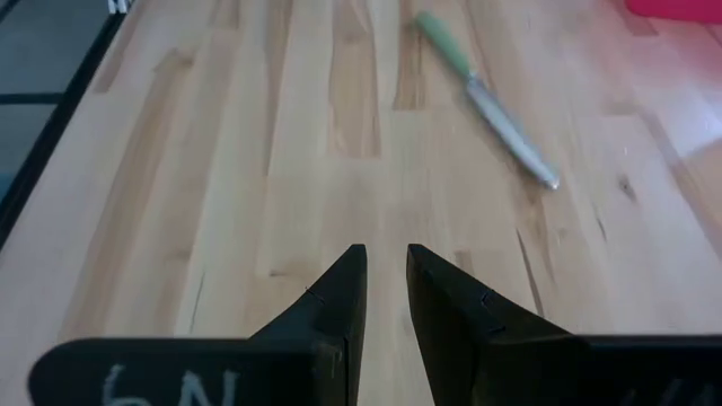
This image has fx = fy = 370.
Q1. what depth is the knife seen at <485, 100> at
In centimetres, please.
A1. 30.8

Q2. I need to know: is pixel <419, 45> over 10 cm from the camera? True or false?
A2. true

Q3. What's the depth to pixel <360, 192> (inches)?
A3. 10.6

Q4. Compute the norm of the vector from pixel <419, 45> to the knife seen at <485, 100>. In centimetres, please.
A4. 9.1

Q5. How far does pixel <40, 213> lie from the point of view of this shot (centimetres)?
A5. 27.5

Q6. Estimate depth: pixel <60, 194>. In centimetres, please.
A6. 28.3

